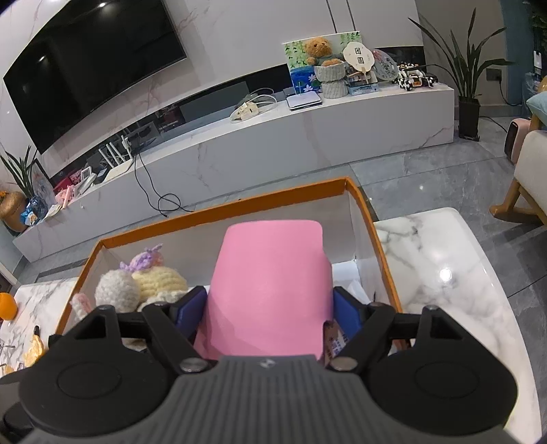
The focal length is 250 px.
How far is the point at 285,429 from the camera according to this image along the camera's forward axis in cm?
3.5

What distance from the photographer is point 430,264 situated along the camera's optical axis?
25.5cm

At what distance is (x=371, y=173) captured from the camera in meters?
1.101

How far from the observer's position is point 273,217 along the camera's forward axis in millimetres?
251

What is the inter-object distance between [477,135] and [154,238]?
1.603m

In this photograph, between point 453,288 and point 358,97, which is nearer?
point 453,288

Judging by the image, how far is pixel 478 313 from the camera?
187 mm

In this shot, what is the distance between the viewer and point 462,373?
41 millimetres

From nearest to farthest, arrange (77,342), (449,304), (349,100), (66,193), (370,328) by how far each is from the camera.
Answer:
(77,342)
(370,328)
(449,304)
(349,100)
(66,193)

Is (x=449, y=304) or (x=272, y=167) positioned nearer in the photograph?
(x=449, y=304)

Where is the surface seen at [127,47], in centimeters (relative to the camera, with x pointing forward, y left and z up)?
(88.5, 71.0, 89.3)

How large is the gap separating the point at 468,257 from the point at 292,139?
1007 mm

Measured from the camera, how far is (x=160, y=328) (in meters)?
0.071

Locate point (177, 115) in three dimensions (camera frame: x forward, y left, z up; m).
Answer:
(1.299, 0.526, 0.630)

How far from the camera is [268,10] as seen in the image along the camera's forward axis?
2.956 feet

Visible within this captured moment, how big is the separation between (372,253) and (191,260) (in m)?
0.206

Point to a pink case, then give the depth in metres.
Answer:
(270, 286), 0.115 metres

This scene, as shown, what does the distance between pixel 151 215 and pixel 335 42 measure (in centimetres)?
140.3
